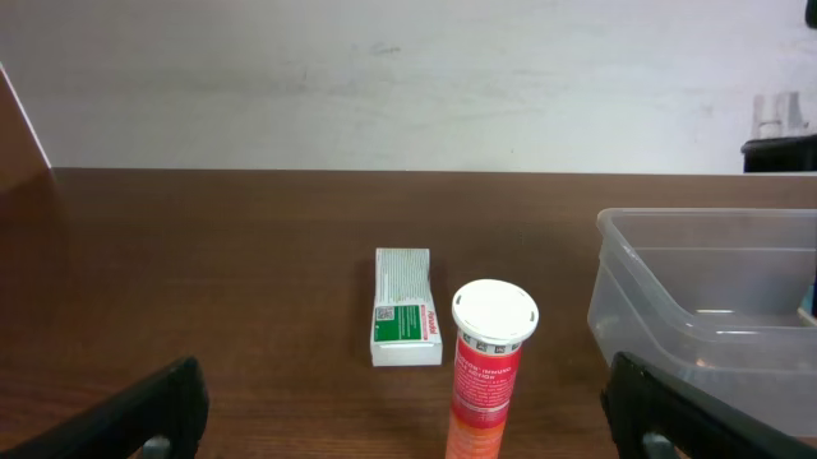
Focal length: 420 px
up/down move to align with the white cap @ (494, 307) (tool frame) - down 27 millimetres
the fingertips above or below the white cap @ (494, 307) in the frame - below
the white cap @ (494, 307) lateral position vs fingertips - right 34 millimetres
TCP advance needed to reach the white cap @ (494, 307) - 62 millimetres
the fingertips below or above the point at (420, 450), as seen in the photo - above
